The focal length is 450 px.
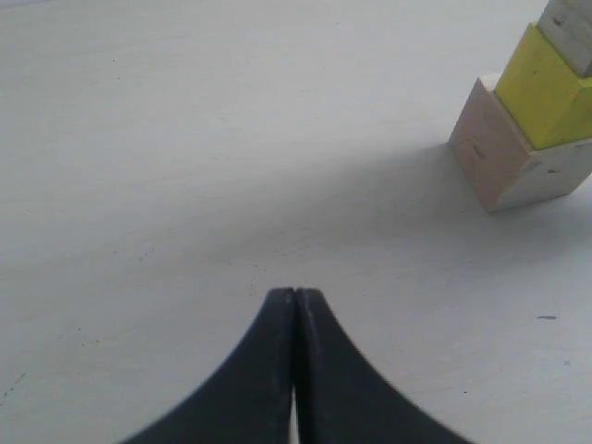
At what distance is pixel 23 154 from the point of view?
1.356 feet

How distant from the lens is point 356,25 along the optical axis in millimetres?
507

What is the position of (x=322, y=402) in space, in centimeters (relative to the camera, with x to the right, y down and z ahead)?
(0.4, 3.0, 6.9)

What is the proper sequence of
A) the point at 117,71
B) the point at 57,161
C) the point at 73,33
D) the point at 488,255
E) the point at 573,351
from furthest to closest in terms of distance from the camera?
the point at 73,33 → the point at 117,71 → the point at 57,161 → the point at 488,255 → the point at 573,351

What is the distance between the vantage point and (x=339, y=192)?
1.284 ft

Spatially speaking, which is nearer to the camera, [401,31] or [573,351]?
[573,351]

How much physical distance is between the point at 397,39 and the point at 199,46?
0.213 m

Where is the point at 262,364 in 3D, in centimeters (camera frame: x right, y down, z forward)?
(-0.6, 2.9, 8.0)

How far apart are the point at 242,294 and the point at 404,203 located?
6.10 inches

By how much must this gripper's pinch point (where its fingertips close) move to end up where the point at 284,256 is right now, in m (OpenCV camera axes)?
(-0.009, 0.012, 0.240)

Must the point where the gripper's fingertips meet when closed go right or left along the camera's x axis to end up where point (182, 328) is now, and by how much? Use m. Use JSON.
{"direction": "left", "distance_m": 0.082}

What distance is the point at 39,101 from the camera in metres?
0.447

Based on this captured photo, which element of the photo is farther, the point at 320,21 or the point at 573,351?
the point at 320,21

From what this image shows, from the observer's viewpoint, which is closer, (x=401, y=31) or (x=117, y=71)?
(x=117, y=71)

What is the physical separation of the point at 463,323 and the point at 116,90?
1.245 ft

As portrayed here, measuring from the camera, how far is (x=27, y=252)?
14.25 inches

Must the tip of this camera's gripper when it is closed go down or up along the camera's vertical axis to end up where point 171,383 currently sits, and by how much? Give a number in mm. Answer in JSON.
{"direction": "down", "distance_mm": 91}

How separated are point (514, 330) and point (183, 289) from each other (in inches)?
9.60

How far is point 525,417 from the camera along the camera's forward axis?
301mm

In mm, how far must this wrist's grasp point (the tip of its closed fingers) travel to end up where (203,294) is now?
238

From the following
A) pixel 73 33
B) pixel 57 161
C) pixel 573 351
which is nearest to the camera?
pixel 573 351

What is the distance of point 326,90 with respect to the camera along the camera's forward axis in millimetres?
456

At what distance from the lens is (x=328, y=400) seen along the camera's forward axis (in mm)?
69

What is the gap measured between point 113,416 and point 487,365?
254 millimetres

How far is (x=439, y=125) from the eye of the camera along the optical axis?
431 mm

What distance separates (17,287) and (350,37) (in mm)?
393

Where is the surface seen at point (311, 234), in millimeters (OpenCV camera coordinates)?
(14, 27, 370)
